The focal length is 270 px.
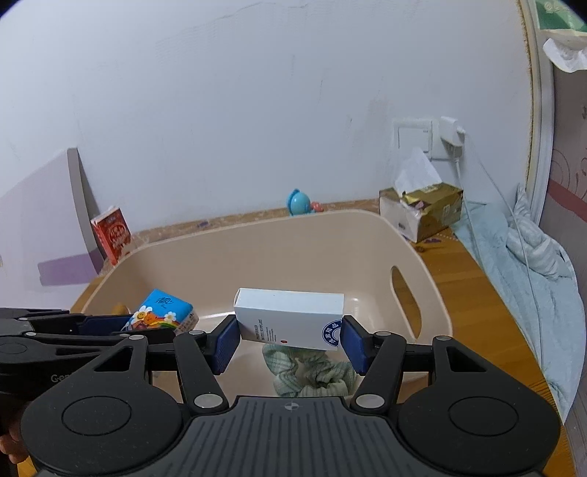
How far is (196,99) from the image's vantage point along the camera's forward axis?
477 mm

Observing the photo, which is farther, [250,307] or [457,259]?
[457,259]

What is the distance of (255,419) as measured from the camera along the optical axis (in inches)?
2.02

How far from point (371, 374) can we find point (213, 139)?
572 millimetres

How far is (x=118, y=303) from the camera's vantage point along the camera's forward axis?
0.254m

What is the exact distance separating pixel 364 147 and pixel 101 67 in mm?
656

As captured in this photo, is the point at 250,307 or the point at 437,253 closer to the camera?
the point at 250,307

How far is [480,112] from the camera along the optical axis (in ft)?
1.431

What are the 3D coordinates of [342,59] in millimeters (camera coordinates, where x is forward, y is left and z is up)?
(420, -95, 380)

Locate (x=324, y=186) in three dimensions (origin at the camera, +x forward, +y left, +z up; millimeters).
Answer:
(575, -67, 153)

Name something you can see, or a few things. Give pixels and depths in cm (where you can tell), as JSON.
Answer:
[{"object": "white box", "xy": [290, 317], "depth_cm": 12.8}, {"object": "green cloth", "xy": [312, 374]}]

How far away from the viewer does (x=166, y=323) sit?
0.188m

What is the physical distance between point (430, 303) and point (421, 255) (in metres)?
0.243

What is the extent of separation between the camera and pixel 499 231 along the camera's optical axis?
17.99 inches

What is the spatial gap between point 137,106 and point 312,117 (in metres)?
0.395

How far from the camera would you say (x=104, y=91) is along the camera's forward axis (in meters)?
0.447

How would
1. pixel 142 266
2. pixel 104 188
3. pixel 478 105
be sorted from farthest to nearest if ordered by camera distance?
pixel 104 188, pixel 478 105, pixel 142 266

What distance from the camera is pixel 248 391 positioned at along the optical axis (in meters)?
0.245
